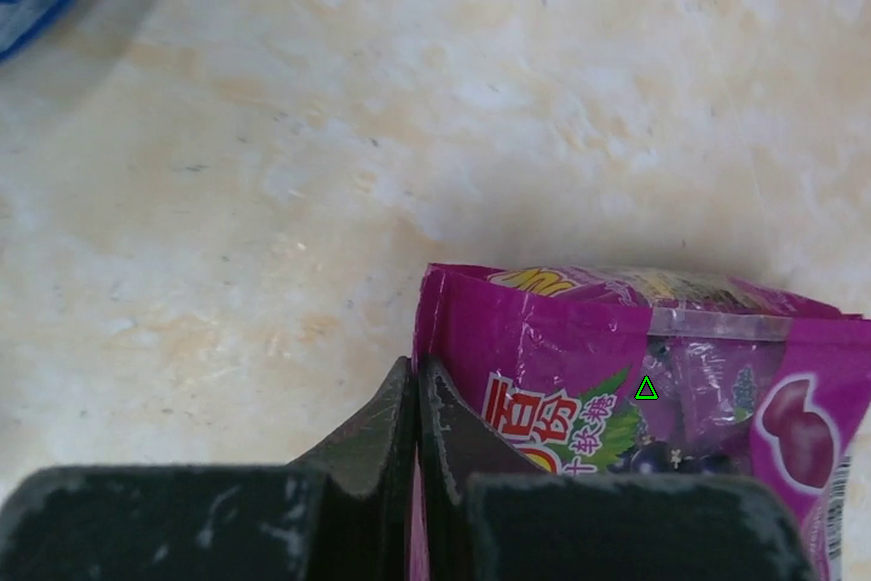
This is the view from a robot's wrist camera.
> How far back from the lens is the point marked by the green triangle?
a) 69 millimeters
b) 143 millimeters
b
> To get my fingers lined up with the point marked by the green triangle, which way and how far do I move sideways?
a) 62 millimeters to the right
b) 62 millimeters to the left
a
